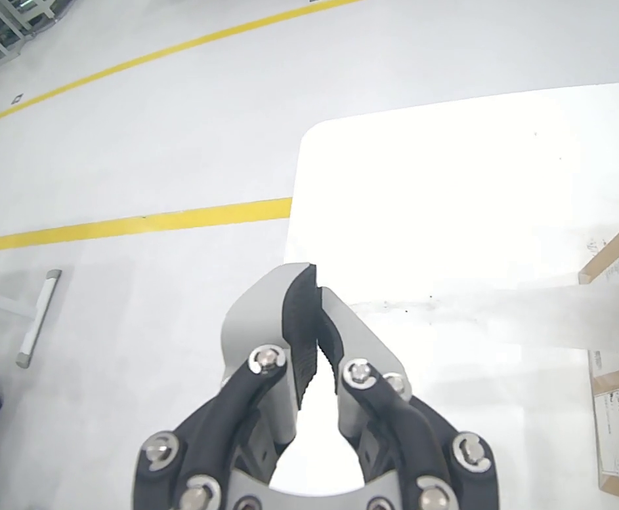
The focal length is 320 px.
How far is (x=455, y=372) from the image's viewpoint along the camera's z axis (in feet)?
1.123

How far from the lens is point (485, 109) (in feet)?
1.641

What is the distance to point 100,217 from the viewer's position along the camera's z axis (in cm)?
158.2

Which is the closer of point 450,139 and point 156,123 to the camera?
point 450,139

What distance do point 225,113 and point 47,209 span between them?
1128 millimetres

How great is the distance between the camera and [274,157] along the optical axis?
4.741 feet

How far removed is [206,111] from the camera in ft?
5.679

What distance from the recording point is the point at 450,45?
1485mm

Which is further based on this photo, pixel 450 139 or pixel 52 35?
pixel 52 35

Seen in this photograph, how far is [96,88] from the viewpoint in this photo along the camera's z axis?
2194 mm

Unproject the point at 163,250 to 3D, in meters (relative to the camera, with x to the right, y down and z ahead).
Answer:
(-0.630, -0.018, 1.369)

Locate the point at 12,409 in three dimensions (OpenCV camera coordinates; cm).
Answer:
(-125.7, 64.0, 119.9)

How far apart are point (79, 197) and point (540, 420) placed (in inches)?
82.74

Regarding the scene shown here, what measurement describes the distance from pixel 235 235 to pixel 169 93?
117.0cm

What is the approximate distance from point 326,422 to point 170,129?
1.805 m

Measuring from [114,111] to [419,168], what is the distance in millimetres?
2160

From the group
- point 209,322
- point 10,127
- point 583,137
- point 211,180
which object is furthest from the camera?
point 10,127

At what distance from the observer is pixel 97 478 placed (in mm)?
975

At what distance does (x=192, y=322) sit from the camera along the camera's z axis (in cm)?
117.0

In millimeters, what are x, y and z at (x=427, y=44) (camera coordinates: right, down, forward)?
(553, -984, 1521)

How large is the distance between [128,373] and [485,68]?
1.920 m

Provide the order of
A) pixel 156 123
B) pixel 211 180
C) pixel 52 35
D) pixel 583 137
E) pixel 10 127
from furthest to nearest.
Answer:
pixel 52 35 → pixel 10 127 → pixel 156 123 → pixel 211 180 → pixel 583 137
